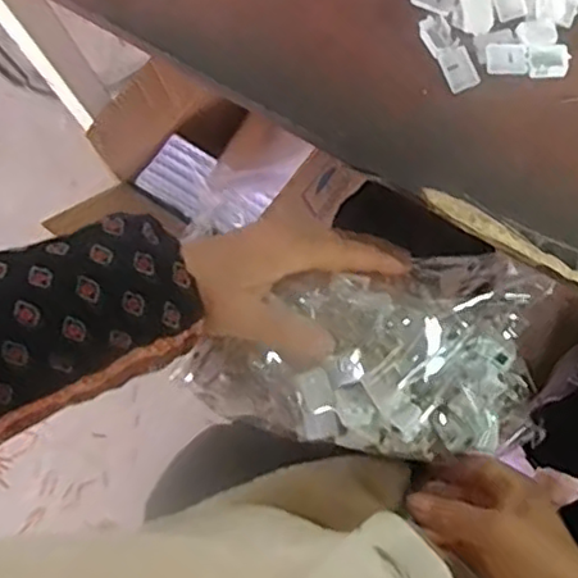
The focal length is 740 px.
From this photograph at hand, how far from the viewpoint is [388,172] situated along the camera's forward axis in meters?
0.473

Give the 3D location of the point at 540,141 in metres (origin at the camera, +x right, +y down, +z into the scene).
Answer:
(0.163, -0.096, 0.456)

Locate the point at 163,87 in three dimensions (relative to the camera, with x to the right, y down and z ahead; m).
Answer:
(-0.167, -0.287, 1.087)

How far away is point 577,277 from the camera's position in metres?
0.426

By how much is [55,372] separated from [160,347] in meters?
0.056

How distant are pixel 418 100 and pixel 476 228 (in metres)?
0.098

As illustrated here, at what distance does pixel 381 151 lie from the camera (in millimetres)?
477

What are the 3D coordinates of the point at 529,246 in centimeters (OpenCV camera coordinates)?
(14.8, -2.6, 43.5)

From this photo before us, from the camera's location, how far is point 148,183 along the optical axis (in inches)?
43.95

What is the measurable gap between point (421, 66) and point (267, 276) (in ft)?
0.565

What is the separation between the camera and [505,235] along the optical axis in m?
0.439

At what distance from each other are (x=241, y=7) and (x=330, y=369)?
251 millimetres

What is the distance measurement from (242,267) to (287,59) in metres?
0.144

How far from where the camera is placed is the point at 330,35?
0.496 m

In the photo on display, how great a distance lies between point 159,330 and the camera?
0.450 meters

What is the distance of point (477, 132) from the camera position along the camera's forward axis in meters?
0.463

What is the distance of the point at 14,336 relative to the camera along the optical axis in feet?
1.382
